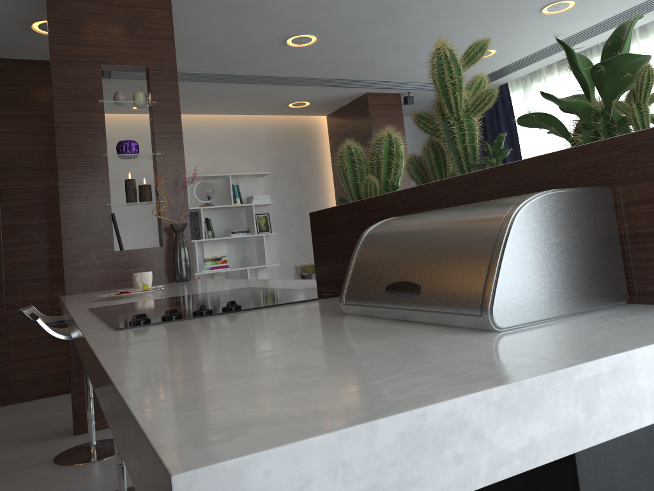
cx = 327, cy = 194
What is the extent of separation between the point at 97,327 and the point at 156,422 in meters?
0.79

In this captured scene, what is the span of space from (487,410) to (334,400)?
104 mm

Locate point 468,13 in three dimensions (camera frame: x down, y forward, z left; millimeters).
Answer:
(-1412, 4383, -1099)

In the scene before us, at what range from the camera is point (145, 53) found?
351cm

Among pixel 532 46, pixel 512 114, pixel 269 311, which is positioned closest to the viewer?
pixel 269 311

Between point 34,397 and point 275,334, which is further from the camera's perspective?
point 34,397

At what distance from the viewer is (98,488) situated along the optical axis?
229cm

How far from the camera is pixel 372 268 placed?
83cm

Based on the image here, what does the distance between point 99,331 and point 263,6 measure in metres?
3.24

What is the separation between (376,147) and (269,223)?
18.2ft

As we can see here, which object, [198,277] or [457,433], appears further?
[198,277]

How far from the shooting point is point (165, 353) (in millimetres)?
691

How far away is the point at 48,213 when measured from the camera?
4.28 metres

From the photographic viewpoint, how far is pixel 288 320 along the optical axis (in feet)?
2.90

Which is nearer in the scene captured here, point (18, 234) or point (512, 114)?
point (18, 234)

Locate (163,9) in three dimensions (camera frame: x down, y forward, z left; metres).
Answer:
(-1.18, 3.60, 1.05)

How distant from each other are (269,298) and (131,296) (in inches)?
41.8

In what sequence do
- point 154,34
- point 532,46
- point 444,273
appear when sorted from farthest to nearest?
point 532,46
point 154,34
point 444,273

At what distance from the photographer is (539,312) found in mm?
613

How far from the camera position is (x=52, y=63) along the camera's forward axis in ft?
10.7

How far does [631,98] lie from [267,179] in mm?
6319

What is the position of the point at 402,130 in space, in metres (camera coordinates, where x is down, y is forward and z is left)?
(-0.75, 6.51, -0.87)

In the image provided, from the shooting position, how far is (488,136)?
6923 millimetres
